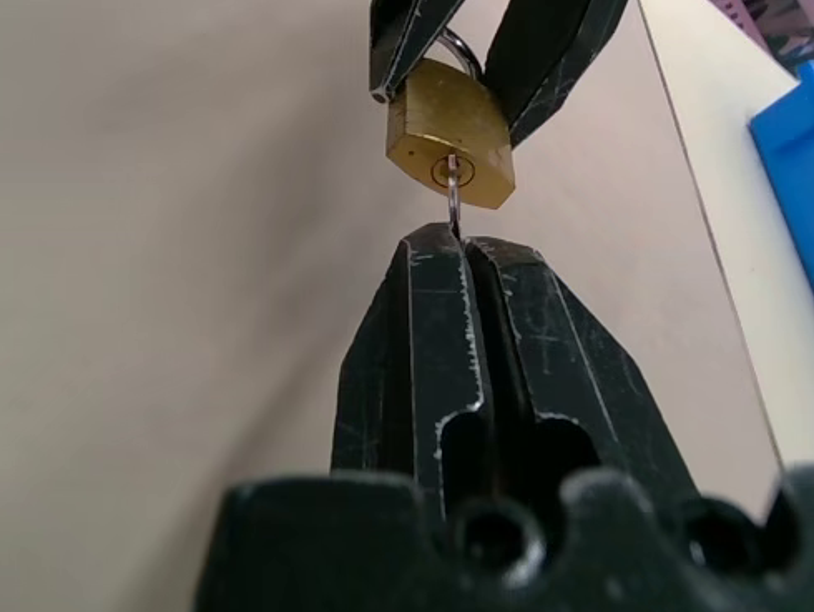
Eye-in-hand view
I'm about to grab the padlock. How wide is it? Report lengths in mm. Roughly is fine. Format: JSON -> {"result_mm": 27}
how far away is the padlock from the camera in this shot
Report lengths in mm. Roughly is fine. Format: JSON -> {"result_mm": 128}
